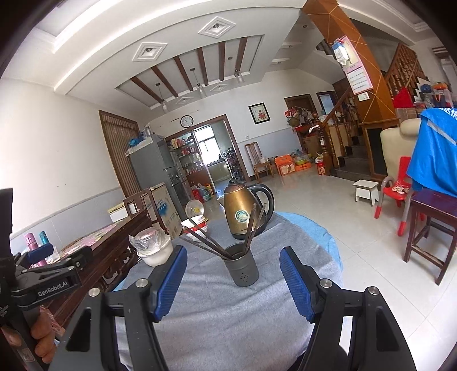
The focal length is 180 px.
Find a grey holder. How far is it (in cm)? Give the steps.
Pixel: (243, 271)
Opposite edges: (228, 271), (253, 258)
Apparent size = √((253 − 228)² + (271 − 258)²) = 28 px
True size ≈ 7.2 cm
Distance = focal length × true size ÷ apparent size = 180 × 7.2 ÷ 28 = 46.3 cm
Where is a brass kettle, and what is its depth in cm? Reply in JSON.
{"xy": [238, 199], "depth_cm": 67.1}
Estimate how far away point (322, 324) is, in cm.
5.0
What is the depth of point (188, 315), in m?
0.384
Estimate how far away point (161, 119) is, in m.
4.333
